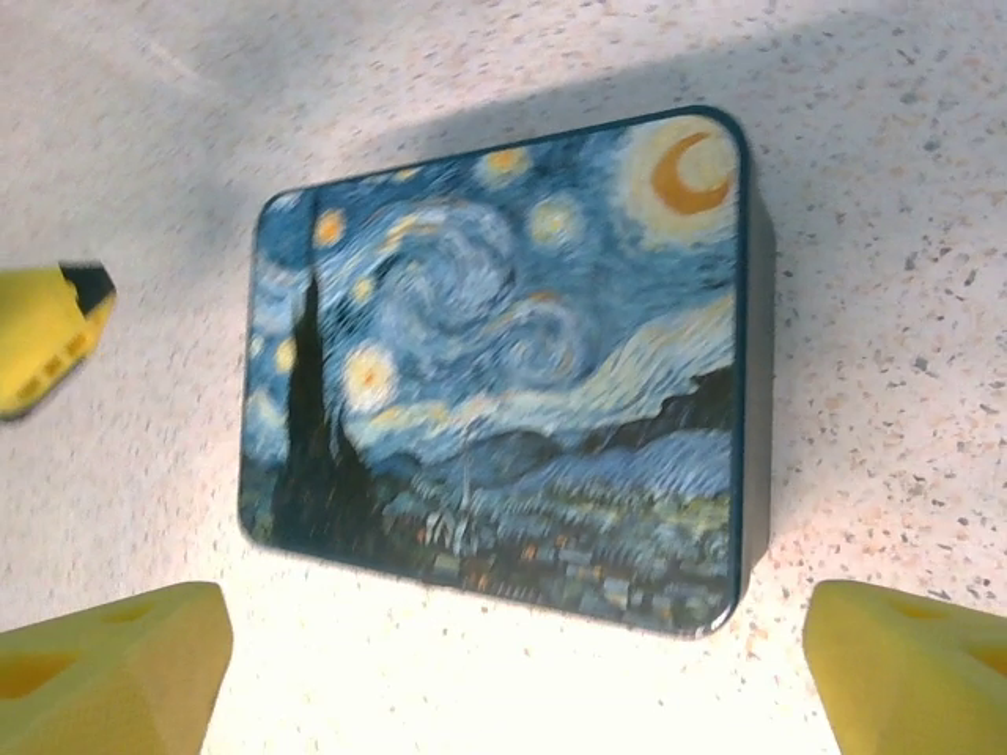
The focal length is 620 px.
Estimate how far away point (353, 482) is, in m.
0.20
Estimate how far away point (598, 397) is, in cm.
15.7
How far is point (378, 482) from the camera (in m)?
0.19
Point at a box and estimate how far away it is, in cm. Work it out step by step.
Location: (504, 354)
Edges: (499, 597), (518, 144)
Size in the image = √((518 − 499)² + (597 − 144)²) = 453 px
Real size ≈ 12.6 cm
Distance from the camera = focal length × real size / size in the image = 620 × 12.6 / 453 = 17.2 cm
